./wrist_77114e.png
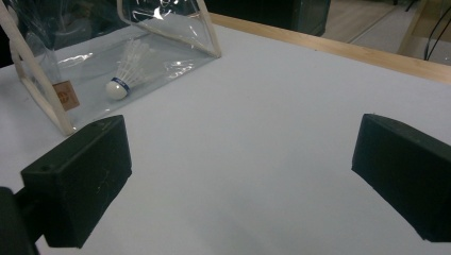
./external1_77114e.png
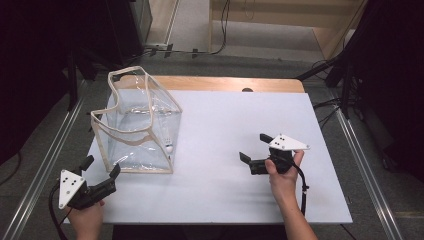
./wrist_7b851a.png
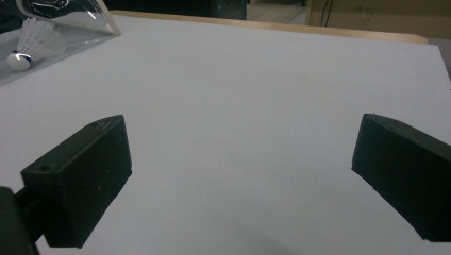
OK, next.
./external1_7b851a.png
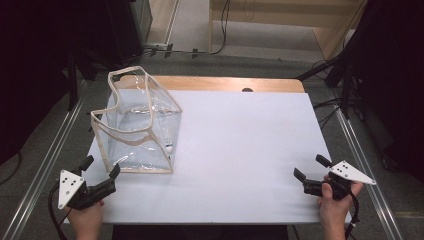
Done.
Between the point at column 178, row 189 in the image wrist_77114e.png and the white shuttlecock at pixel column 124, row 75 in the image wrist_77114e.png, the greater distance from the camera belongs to the white shuttlecock at pixel column 124, row 75 in the image wrist_77114e.png.
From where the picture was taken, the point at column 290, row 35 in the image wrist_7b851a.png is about 38.6 cm away.
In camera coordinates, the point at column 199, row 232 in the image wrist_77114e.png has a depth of 17.4 cm.
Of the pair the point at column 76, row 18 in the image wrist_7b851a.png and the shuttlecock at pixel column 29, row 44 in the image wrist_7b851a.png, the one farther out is the point at column 76, row 18 in the image wrist_7b851a.png.
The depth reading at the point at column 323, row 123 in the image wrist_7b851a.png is 21.6 cm.
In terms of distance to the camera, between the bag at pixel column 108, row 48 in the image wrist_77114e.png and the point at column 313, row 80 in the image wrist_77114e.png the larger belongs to the bag at pixel column 108, row 48 in the image wrist_77114e.png.
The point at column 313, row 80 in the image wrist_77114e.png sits 31.2 cm from the camera.
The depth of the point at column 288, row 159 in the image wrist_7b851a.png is 18.8 cm.
